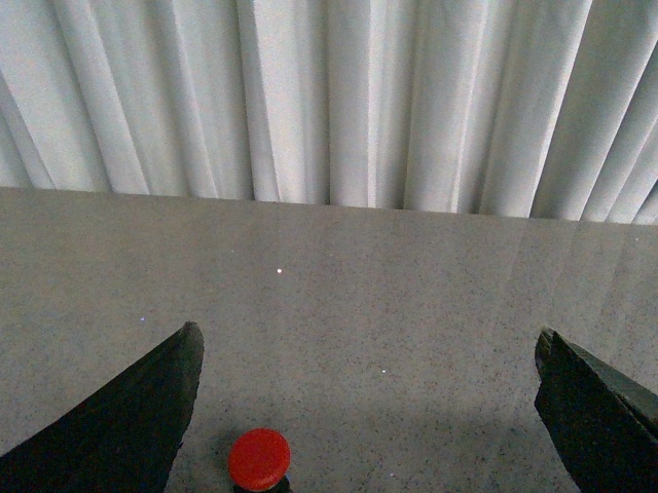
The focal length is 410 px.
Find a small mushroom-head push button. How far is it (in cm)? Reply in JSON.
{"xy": [259, 458], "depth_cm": 24.4}
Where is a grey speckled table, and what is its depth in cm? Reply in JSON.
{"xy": [410, 309], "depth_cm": 47.5}
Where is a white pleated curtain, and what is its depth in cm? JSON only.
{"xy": [329, 92], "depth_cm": 62.5}
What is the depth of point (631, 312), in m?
0.48
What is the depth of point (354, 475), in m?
0.30
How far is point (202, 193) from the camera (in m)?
0.75
